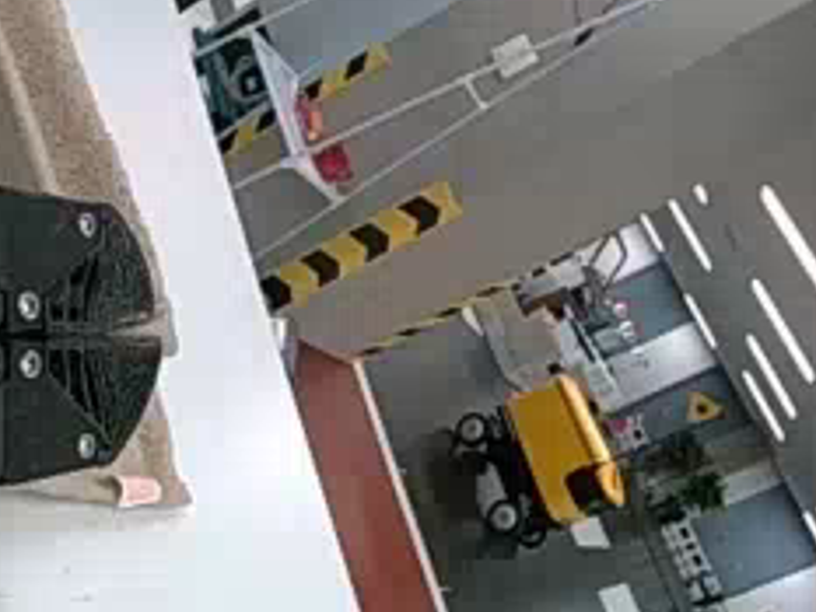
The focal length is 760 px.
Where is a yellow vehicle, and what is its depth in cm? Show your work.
Location: (534, 449)
Opposite edges: (511, 404), (564, 522)
Apparent size = sqrt((564 - 511)^2 + (522 - 404)^2) = 129 px
True size: about 69.8 cm
Distance = focal length * true size / apparent size = 760 * 69.8 / 129 = 411.2 cm
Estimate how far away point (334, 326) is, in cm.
288.3
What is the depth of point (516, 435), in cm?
433.4
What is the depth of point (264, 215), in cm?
260.7
